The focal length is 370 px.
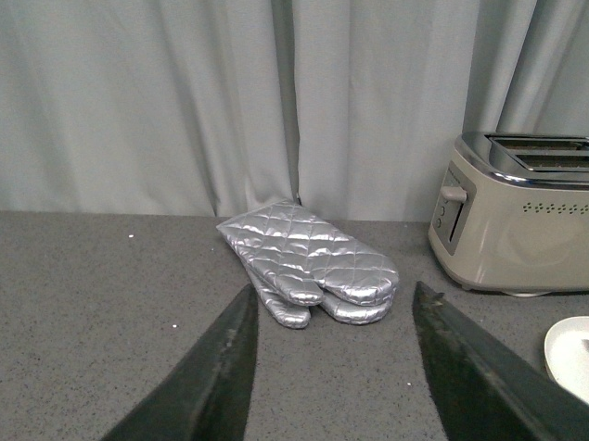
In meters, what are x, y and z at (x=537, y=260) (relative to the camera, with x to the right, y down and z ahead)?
(0.313, 0.052, 0.472)

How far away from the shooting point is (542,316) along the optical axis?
48.9cm

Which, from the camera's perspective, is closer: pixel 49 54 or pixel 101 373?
pixel 101 373

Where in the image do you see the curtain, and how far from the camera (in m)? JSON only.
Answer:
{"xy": [137, 100], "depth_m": 0.566}

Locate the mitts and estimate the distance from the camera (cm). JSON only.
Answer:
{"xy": [309, 261], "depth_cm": 52.9}

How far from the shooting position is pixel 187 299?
49.5cm

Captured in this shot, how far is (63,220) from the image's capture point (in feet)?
2.13

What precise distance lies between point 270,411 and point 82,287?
32.0cm

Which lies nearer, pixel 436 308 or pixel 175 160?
pixel 436 308

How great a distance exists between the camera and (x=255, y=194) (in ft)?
2.14

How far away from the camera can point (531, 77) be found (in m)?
0.55

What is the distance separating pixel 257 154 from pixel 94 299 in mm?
320

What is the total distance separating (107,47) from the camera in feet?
1.73

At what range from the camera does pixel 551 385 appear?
64 millimetres

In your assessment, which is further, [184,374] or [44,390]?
[44,390]

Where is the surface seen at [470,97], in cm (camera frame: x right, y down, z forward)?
(27.2, -19.0, 57.1)

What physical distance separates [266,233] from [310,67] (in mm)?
250

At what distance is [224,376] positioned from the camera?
68 millimetres

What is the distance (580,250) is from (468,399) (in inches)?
19.92
